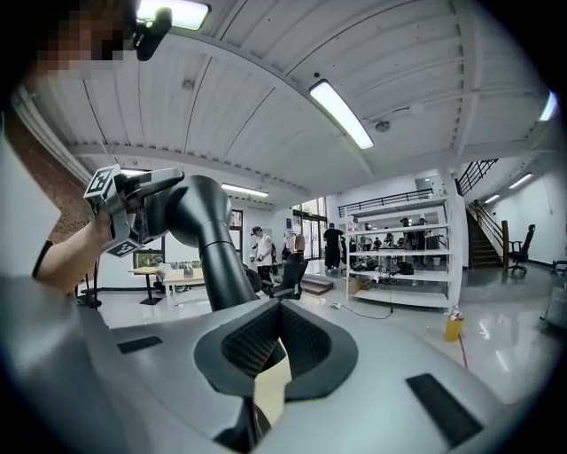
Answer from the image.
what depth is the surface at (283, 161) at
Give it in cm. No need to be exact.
259
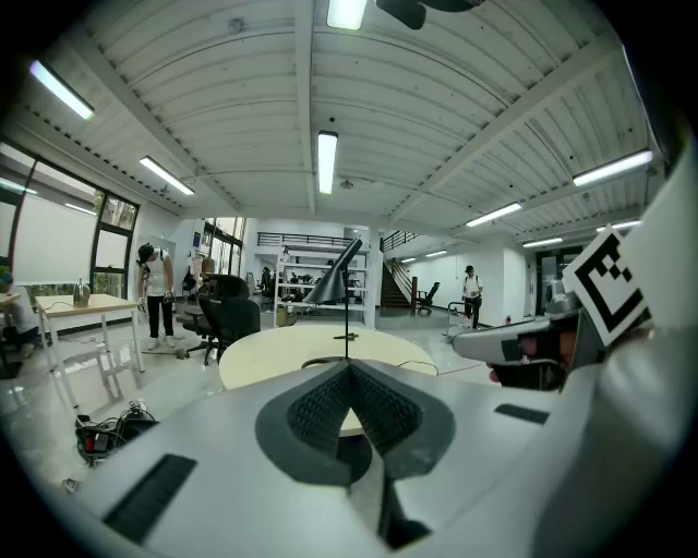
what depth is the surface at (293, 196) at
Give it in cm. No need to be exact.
329
